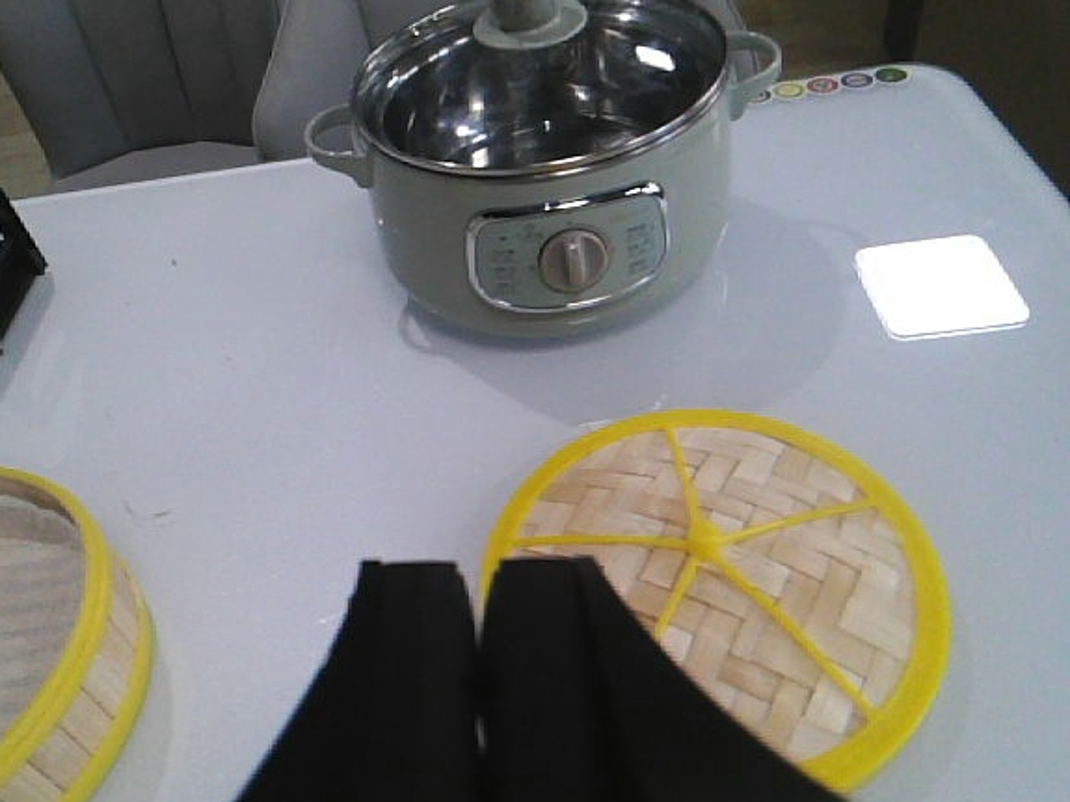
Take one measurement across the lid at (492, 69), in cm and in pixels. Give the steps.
True size ≈ 23.3 cm
Edge pixels: (361, 69), (722, 69)
Size in the image = 722 - 361 = 361 px
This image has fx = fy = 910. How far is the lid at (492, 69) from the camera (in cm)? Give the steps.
Depth = focal length · true size / size in the image = 910 · 23.3 / 361 = 58.7 cm
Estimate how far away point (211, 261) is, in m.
0.740
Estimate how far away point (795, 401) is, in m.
0.551
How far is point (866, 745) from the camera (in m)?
0.385
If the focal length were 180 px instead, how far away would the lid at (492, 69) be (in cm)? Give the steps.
Depth = focal length · true size / size in the image = 180 · 23.3 / 361 = 11.6 cm
